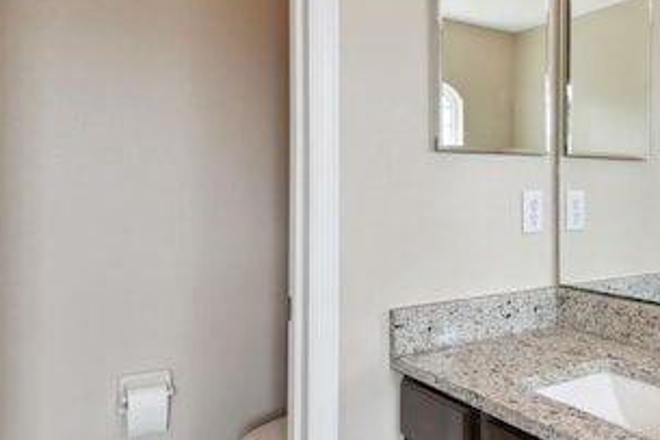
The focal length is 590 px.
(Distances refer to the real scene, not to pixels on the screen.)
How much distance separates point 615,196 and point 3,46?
1969 millimetres

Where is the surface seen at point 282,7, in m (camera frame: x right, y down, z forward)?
(-0.18, -0.88, 2.48)

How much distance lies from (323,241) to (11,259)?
1.24m

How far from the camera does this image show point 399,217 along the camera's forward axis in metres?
1.47

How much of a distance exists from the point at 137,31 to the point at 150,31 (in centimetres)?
4

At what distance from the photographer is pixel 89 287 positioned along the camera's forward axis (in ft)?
7.33

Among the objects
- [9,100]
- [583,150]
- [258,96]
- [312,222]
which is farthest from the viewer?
[258,96]

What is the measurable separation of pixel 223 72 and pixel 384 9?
1111mm

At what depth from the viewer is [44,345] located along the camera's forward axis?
2191 millimetres

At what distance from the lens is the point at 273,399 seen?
256 cm

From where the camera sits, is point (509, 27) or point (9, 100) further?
point (9, 100)

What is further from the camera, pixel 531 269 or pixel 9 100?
pixel 9 100

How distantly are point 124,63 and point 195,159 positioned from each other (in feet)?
1.35

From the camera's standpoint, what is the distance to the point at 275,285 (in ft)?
8.35

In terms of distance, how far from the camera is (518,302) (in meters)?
1.62

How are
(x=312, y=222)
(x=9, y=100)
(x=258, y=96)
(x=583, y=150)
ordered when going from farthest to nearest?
(x=258, y=96) > (x=9, y=100) > (x=583, y=150) > (x=312, y=222)

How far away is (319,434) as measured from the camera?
55.6 inches

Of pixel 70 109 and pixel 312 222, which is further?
pixel 70 109

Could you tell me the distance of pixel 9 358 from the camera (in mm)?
2152

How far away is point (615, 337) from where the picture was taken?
4.89 feet

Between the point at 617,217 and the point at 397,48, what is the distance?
2.66ft

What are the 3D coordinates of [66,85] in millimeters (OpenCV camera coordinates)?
(-857, -457, 2161)

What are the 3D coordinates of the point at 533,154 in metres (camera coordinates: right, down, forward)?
(0.59, -0.19, 1.63)
